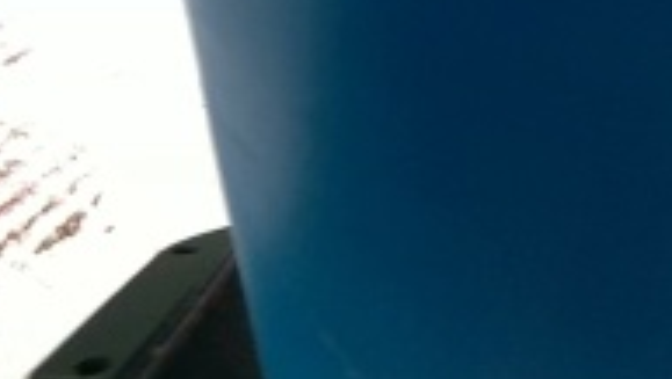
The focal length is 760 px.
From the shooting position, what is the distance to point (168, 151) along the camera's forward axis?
0.24 m

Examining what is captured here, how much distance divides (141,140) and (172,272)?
16.9cm

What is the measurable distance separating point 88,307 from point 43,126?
8.1cm

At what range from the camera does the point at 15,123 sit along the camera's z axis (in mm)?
261

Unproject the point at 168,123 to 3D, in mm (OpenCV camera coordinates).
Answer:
(-52, -21, 255)

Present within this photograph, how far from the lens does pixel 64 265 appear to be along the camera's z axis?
0.21m

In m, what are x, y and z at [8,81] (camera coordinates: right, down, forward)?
(-0.108, -0.036, 0.279)

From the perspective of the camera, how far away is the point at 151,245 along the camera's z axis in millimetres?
216

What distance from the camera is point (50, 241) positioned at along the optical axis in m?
0.22

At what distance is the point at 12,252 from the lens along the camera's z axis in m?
0.22

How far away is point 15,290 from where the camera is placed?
20.8 centimetres

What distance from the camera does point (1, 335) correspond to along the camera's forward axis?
197 millimetres

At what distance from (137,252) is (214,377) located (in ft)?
0.45

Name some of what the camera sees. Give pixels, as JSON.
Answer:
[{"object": "bottle", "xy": [635, 123]}]
